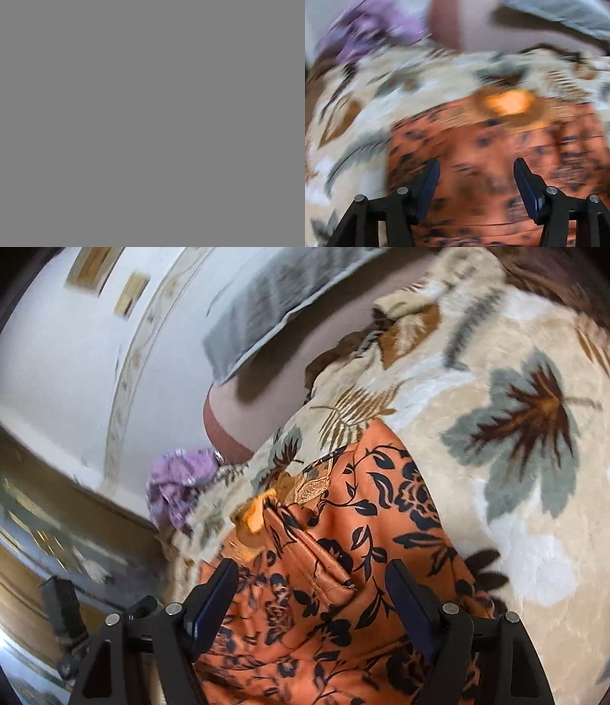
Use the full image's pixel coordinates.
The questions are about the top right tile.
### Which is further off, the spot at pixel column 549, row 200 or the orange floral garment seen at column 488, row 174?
That's the orange floral garment seen at column 488, row 174.

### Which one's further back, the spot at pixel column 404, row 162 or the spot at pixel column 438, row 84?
It would be the spot at pixel column 438, row 84.

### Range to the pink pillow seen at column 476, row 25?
Roughly 37.9 centimetres.

